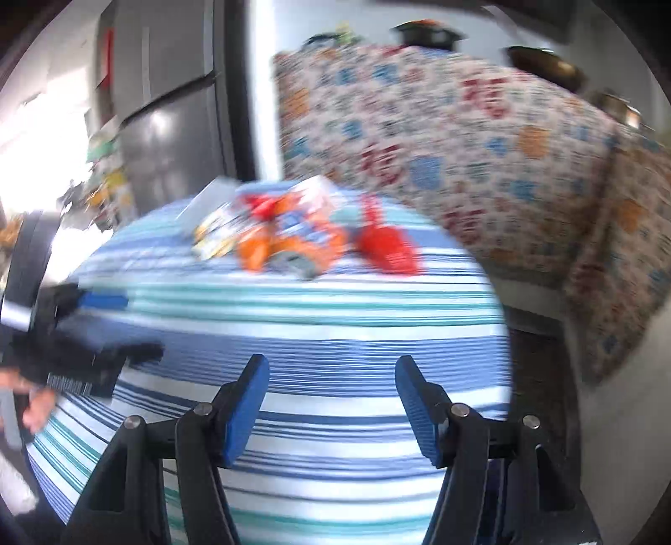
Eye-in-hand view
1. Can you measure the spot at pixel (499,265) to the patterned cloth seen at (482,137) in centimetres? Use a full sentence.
distance from the spot at pixel (499,265) to the patterned cloth seen at (482,137) is roughly 34.5 centimetres
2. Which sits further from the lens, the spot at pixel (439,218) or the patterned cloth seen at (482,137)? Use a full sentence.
Of the patterned cloth seen at (482,137) and the spot at pixel (439,218), the more remote from the camera is the spot at pixel (439,218).
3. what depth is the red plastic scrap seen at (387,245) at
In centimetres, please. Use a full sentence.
Relative to the camera, the red plastic scrap seen at (387,245) sits at a depth of 26.2 centimetres.
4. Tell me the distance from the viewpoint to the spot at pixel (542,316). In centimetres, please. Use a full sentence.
The depth of the spot at pixel (542,316) is 62.0 centimetres.
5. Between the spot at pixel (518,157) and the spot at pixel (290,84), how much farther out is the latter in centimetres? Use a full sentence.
Compared with the spot at pixel (518,157), the spot at pixel (290,84) is farther from the lens by 8.4 centimetres.
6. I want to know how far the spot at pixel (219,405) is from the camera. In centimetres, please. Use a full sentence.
Along the camera's viewing axis, the spot at pixel (219,405) is 7.5 centimetres out.
